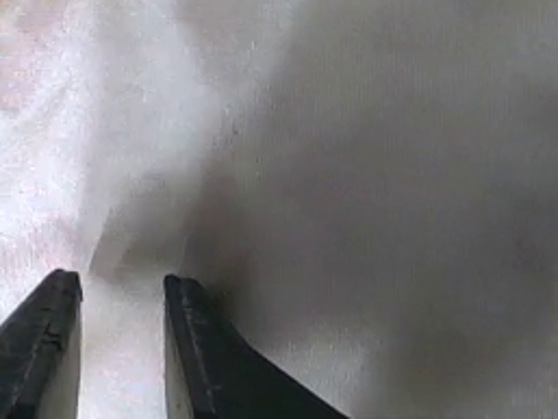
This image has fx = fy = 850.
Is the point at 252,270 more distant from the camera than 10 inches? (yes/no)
no
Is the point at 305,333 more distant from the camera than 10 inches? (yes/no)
no
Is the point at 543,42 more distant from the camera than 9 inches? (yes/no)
no
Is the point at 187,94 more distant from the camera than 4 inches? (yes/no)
yes
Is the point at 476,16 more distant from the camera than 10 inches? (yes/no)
no
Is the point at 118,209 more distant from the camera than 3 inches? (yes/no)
yes
